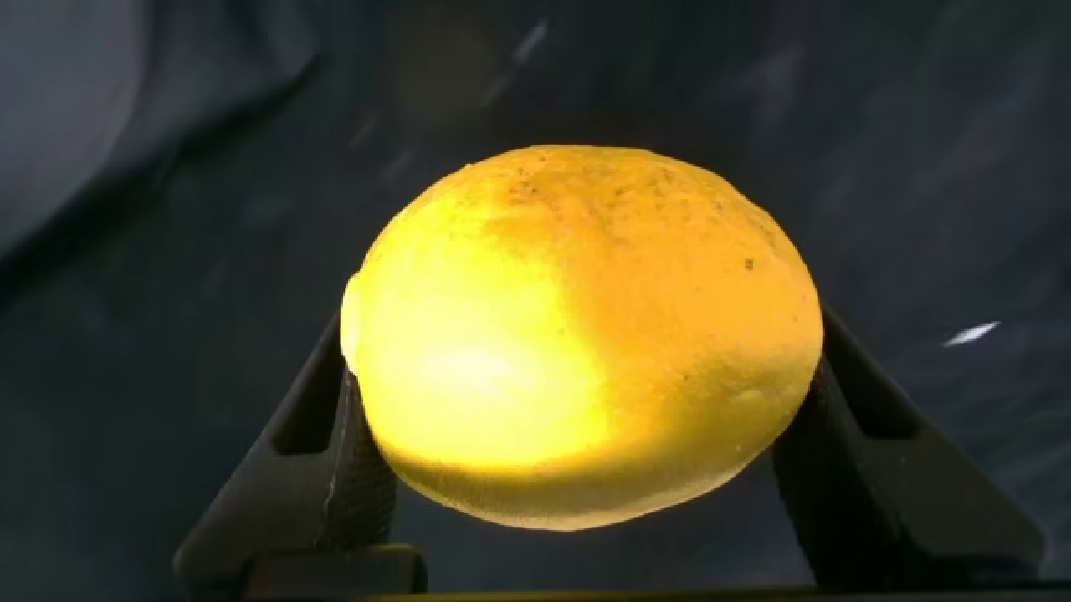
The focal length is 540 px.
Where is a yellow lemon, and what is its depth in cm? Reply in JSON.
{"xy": [581, 316], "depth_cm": 6.6}
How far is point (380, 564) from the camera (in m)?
0.063
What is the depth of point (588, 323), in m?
0.066
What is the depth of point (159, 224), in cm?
15.3
